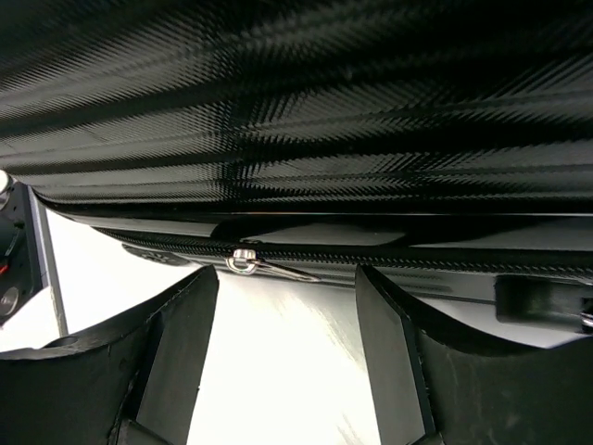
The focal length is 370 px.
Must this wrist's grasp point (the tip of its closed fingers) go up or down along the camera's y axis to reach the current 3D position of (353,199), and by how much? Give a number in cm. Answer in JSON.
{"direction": "up", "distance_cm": 2.6}

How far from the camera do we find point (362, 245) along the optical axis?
11.3 centimetres

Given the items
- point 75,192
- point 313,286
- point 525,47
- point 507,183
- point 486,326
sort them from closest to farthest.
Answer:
point 525,47
point 507,183
point 75,192
point 486,326
point 313,286

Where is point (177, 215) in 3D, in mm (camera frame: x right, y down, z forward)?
(-41, -3, 124)

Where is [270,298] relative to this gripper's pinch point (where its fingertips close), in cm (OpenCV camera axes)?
(-1.5, 3.3, 11.0)

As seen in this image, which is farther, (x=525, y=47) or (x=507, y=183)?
(x=507, y=183)

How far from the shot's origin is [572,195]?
0.241 feet

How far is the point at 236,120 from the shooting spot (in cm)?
7.4

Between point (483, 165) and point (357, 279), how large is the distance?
0.08 meters

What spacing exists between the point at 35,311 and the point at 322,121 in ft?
1.39

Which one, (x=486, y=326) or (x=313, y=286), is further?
(x=313, y=286)

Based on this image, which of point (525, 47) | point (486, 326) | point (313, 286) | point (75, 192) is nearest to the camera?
point (525, 47)

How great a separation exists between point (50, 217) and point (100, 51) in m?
0.45

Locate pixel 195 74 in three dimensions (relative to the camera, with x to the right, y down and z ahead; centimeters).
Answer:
(-1.8, -2.7, 6.5)

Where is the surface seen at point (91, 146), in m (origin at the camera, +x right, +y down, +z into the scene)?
(-0.054, -0.021, 0.095)

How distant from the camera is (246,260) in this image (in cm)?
12.7

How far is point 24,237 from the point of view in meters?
0.42

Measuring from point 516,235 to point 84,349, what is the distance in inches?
3.85

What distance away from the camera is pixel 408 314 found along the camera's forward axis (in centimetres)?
9.0

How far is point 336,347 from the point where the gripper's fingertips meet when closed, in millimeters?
99

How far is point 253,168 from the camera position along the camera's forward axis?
9.0 centimetres

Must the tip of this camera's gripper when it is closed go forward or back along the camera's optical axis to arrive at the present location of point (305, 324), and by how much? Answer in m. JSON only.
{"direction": "forward", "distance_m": 0.091}

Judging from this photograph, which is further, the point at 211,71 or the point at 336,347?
the point at 336,347

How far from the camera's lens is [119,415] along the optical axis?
6.8cm

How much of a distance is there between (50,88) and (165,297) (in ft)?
0.20

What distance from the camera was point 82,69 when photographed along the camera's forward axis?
0.07 meters

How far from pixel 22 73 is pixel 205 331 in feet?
0.29
